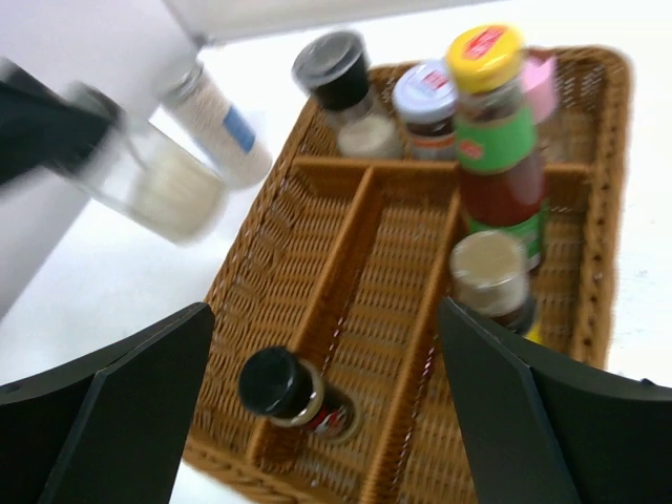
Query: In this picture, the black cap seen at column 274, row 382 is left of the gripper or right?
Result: The black cap seen at column 274, row 382? left.
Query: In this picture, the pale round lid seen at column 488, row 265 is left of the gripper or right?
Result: The pale round lid seen at column 488, row 265? right.
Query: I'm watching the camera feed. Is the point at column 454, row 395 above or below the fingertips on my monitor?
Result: The point at column 454, row 395 appears below the fingertips in the picture.
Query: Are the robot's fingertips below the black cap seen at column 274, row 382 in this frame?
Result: No.
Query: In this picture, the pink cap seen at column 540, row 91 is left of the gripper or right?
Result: The pink cap seen at column 540, row 91? right.
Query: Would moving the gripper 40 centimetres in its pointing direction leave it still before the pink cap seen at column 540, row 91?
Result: no
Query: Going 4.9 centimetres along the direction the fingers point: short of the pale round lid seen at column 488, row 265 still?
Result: no
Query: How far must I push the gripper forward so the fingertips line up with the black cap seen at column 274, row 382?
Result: Approx. 1.4 centimetres.
